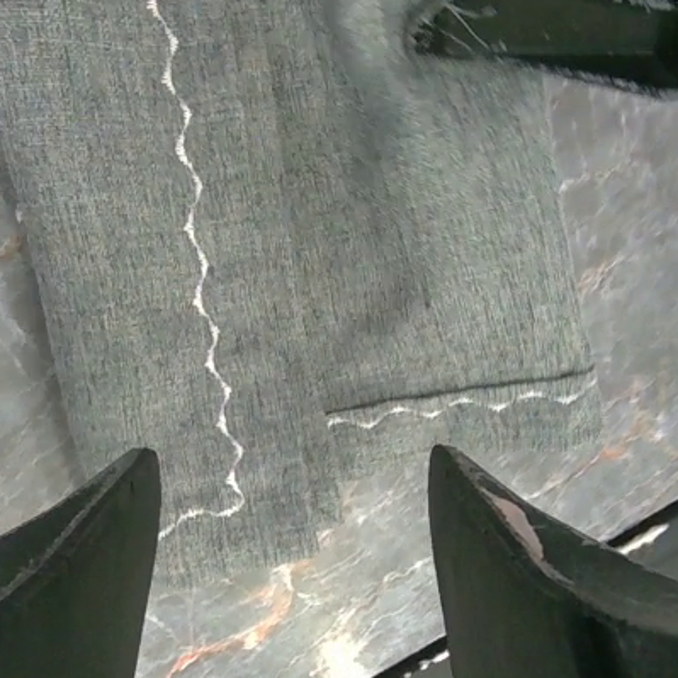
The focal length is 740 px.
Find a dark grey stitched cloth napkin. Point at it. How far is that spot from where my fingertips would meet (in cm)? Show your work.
Where the fingertips would meet: pixel (290, 464), depth ≈ 14.9 cm
Dark grey stitched cloth napkin: pixel (281, 175), depth ≈ 23.4 cm
Forward = object depth − fingertip depth = 23.4 − 14.9 = 8.5 cm
Right of the fingertips ≈ -0.4 cm
Down from the fingertips ≈ -8.1 cm
Total distance = √(forward² + right² + down²) = √(8.5² + (-0.4)² + (-8.1)²) = 11.7 cm
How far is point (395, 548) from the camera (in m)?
0.29
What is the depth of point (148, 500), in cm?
13.6
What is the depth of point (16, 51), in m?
0.21
